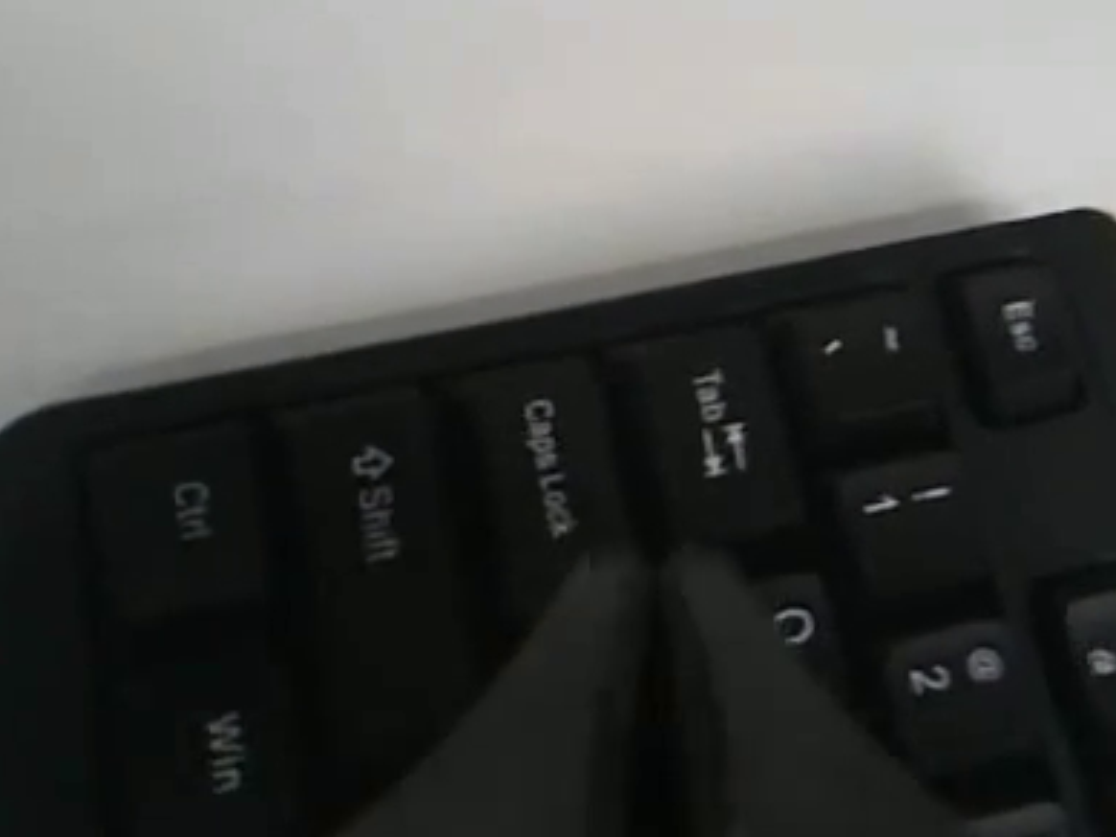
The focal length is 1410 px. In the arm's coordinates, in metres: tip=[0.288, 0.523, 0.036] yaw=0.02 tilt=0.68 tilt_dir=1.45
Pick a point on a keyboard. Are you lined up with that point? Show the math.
Keyboard: at (237, 591)
Spot straight below the gripper: (594, 746)
Gap right in the image ≈ -0.039 m
Gap up in the image ≈ 0.015 m
Image right, in the arm's axes = (cos(yaw), sin(yaw)) = (cos(0.02), sin(0.02)) = (1.000, 0.020)
Image up, in the arm's axes = (-sin(yaw), cos(yaw)) = (-0.020, 1.000)
Move = gap right × image right + gap up × image up = -0.039 × (1.000, 0.020) + 0.015 × (-0.020, 1.000) = (-0.039, 0.014) m
Goal = tip + move = (0.288, 0.523) + (-0.039, 0.014) = (0.249, 0.537) m
Distance to move = √((-0.039)² + 0.014²) = 0.041 m
Lined up (within 0.02 m)? 0.041 ≥ 0.02, so no
